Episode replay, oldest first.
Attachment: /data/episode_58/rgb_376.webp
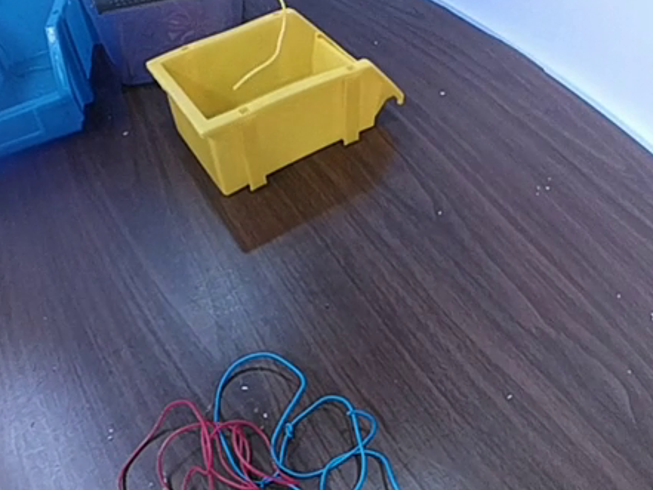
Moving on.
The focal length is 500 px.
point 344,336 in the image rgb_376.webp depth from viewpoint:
31.4 cm
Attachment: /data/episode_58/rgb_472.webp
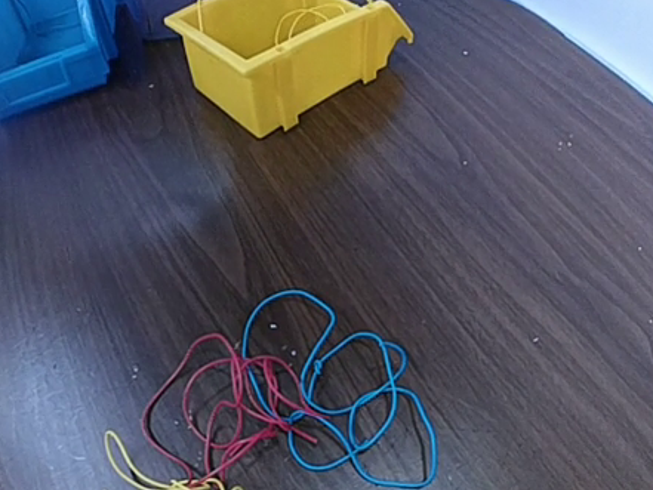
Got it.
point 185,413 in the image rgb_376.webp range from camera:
28.5 cm
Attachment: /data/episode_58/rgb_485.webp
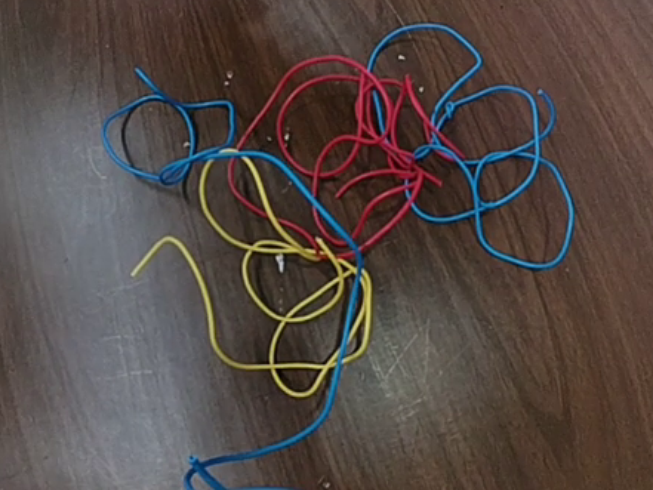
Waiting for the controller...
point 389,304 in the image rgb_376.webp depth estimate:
32.7 cm
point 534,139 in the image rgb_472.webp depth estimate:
38.6 cm
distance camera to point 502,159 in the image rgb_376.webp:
40.8 cm
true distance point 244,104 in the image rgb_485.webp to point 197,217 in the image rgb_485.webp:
6.2 cm
